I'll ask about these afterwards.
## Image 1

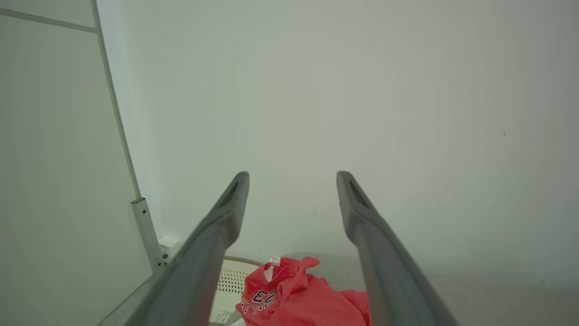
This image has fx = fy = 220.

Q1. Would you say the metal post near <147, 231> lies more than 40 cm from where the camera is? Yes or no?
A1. yes

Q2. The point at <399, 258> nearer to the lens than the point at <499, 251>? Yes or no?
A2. yes

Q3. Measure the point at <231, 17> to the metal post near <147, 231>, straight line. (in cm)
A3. roughly 68.6 cm

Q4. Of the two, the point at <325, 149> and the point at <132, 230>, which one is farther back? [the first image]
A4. the point at <132, 230>

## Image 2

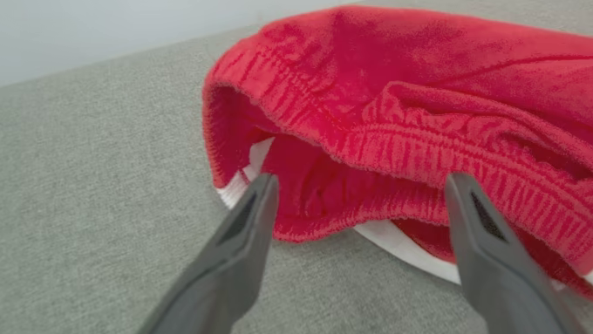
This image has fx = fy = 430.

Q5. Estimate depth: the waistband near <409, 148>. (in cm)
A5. roughly 12.4 cm

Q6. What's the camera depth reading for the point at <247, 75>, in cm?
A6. roughly 12.8 cm

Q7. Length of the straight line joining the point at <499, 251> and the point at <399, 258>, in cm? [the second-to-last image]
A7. roughly 55.4 cm

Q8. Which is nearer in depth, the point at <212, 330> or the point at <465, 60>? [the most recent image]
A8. the point at <212, 330>

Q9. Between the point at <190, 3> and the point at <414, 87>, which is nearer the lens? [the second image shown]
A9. the point at <414, 87>

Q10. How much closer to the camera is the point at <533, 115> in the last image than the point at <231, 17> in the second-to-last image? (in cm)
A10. 38.9 cm

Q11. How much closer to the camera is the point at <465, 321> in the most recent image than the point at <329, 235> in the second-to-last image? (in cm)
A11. 39.7 cm

